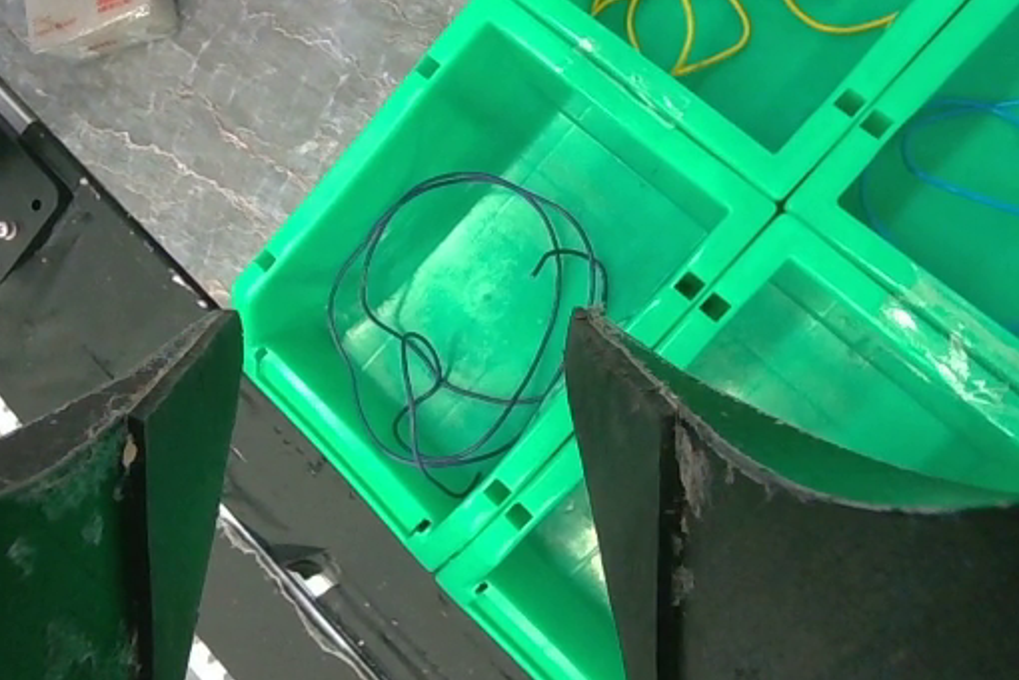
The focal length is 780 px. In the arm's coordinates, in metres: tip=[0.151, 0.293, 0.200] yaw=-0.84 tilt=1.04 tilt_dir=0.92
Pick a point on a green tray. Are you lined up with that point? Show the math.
Green tray: pixel (778, 105)
Going straight down, the gripper lands at: (539, 334)
Error right in the picture ≈ 0.096 m
Error up in the picture ≈ 0.087 m
Picture right, in the arm's axes = (cos(yaw), sin(yaw)) = (cos(-0.84), sin(-0.84)) = (0.667, -0.745)
Picture up, in the arm's axes = (-sin(yaw), cos(yaw)) = (0.745, 0.667)
Move = error right * picture right + error up * picture up = 0.096 * (0.667, -0.745) + 0.087 * (0.745, 0.667) = (0.129, -0.013) m
Goal = tip + move = (0.151, 0.293) + (0.129, -0.013) = (0.280, 0.280) m
Length of the move = sqrt(0.129^2 + (-0.013)^2) = 0.130 m
Lined up (within 0.02 m)? 0.130 >= 0.02, so no
